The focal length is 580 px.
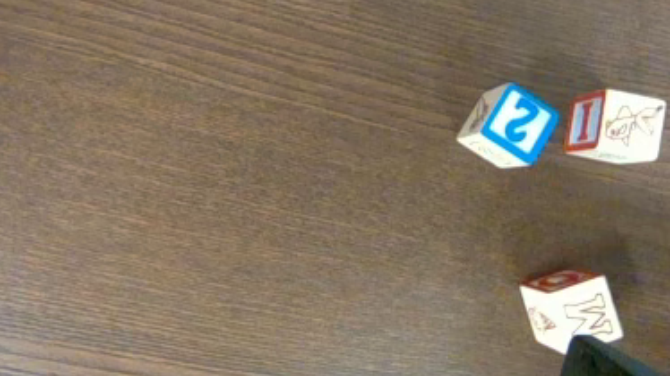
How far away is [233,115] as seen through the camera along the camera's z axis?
29.2cm

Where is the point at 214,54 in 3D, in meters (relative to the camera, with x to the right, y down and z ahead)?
(-0.062, -0.068, 0.291)

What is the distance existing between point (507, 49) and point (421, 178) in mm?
84

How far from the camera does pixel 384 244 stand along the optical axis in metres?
0.303

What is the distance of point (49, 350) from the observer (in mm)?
275

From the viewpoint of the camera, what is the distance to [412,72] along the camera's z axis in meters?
0.308

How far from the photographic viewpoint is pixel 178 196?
0.940ft

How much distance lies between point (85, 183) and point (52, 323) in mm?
70

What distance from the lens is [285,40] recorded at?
297 mm

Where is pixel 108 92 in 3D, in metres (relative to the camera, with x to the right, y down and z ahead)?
(-0.114, -0.048, 0.282)

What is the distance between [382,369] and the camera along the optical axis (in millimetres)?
301

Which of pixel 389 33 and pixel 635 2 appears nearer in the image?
pixel 389 33

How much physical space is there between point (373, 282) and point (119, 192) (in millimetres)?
136

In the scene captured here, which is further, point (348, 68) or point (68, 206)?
point (348, 68)

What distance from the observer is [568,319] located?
28.5 centimetres

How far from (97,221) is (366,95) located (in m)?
0.150

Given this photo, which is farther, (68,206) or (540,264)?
(540,264)

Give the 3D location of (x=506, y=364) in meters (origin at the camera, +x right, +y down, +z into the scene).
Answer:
(0.087, 0.090, 0.312)

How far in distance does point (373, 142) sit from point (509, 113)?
67 millimetres

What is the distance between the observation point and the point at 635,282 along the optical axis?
0.324m

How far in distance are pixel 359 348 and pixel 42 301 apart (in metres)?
0.159
